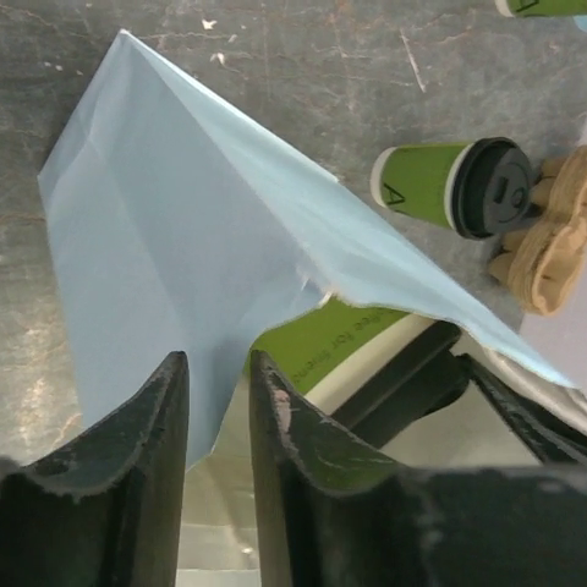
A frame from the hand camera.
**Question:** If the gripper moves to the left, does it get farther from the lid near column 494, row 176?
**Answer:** Yes

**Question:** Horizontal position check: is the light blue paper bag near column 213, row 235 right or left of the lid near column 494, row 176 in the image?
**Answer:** Left

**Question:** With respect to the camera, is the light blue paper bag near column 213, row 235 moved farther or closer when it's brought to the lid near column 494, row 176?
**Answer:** Farther

